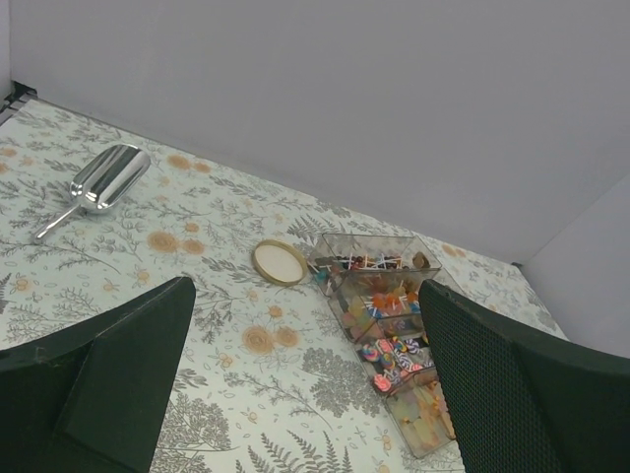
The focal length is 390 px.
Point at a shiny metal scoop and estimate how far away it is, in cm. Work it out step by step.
Location: (110, 174)
Endpoints: (73, 180), (103, 210)
Apparent span = sqrt((103 - 73)**2 + (210 - 180)**2) = 42 px
Actual span ~ 5.0 cm
Distance from the camera = focal length * actual span / apparent span = 390 * 5.0 / 42 = 46.4 cm
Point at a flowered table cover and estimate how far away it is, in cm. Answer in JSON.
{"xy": [272, 396], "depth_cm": 41.8}
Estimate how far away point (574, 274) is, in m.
0.909
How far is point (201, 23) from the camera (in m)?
0.585
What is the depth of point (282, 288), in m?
0.548
